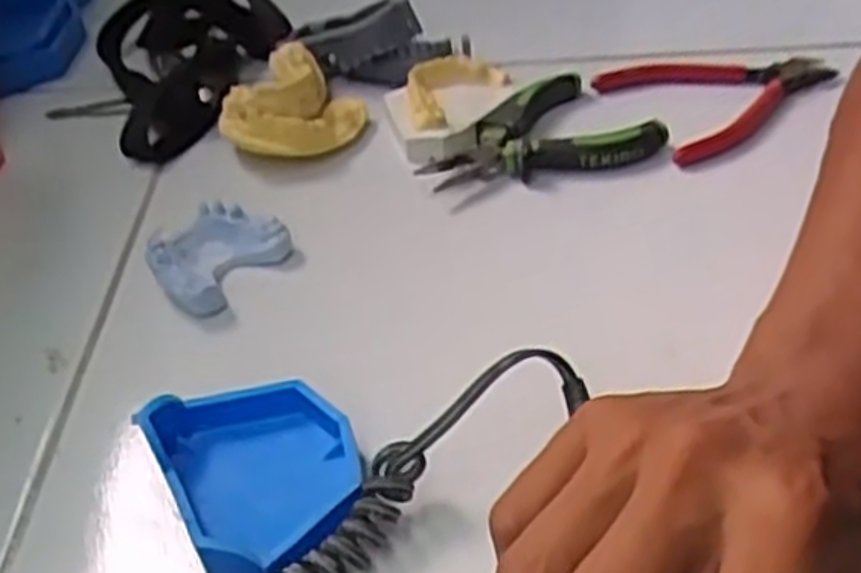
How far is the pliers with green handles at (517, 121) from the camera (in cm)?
50.0
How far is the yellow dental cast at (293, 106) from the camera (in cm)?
52.0
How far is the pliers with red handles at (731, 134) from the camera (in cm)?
53.6
